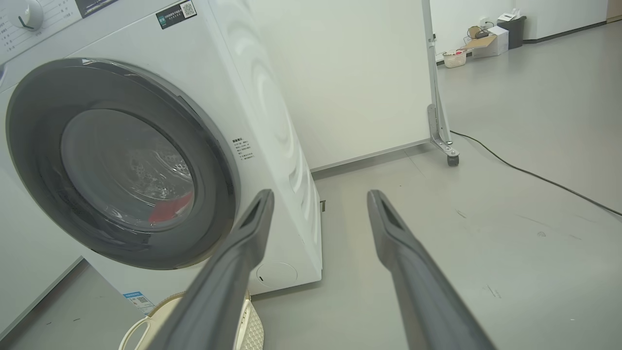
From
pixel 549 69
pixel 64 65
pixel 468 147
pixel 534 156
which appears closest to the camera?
pixel 64 65

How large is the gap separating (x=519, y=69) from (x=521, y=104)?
0.666 meters

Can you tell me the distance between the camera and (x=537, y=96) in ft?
3.656

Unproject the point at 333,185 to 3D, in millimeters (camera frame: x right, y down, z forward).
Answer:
(100, 53, 1030)

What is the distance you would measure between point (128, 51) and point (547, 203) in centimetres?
96.6

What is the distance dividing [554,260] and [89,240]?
3.232 ft

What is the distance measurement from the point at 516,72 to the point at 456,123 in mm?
794

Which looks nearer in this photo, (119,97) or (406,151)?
(119,97)

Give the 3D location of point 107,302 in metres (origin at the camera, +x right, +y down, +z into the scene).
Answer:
(-0.722, 0.464, 0.831)

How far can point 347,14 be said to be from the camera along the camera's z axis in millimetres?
809

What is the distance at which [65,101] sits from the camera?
0.401m

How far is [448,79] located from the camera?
180.4cm

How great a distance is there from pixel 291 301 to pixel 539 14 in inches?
105.29

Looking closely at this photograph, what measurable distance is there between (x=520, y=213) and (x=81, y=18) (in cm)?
98.9

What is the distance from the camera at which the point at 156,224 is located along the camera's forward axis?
0.540 m

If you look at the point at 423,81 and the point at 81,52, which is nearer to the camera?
the point at 81,52

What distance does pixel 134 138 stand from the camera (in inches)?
19.52

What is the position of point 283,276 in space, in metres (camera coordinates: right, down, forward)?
(-0.064, 0.254, 0.590)

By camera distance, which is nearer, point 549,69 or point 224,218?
point 224,218

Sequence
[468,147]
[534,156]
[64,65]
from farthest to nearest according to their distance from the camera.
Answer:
[468,147]
[534,156]
[64,65]

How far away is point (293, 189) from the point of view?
58.7 cm

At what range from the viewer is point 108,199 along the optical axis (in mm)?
535

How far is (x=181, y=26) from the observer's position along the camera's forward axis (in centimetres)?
36.3
